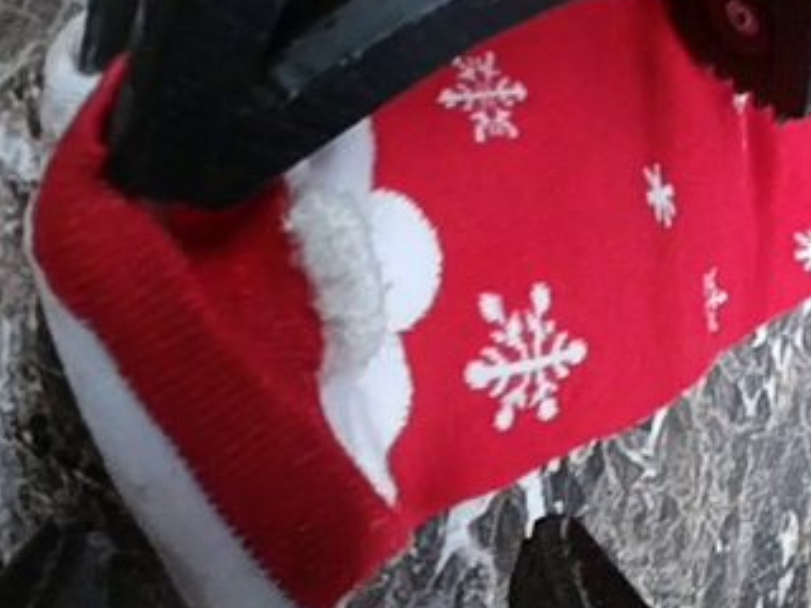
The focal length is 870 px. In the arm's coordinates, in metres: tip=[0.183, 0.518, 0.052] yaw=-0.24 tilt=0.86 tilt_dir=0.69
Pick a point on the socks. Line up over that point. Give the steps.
Socks: at (579, 279)
Where the gripper would land: (250, 537)
Error right in the picture ≈ 0.073 m
Error up in the picture ≈ 0.028 m
Picture right, in the arm's axes = (cos(yaw), sin(yaw)) = (cos(-0.24), sin(-0.24)) = (0.971, -0.238)
Picture up, in the arm's axes = (-sin(yaw), cos(yaw)) = (0.238, 0.971)
Move = error right · picture right + error up · picture up = 0.073 · (0.971, -0.238) + 0.028 · (0.238, 0.971) = (0.078, 0.010) m
Target = tip + move = (0.183, 0.518) + (0.078, 0.010) = (0.261, 0.528) m
Distance to move = √(0.078² + 0.010²) = 0.079 m
Lined up before moving (within 0.02 m)? 0.079 ≥ 0.02, so no
